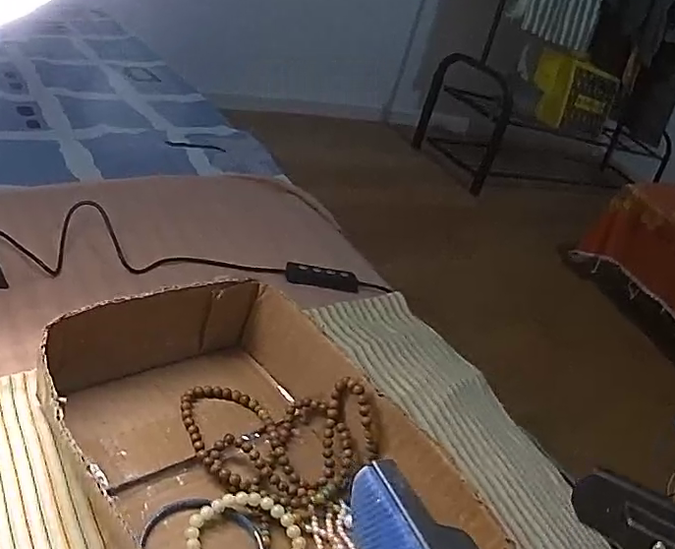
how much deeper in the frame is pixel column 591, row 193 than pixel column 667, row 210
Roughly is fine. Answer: 99 cm
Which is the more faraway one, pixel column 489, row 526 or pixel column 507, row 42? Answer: Pixel column 507, row 42
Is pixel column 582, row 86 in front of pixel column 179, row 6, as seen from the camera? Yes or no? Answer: No
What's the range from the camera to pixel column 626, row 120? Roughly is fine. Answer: 241 cm
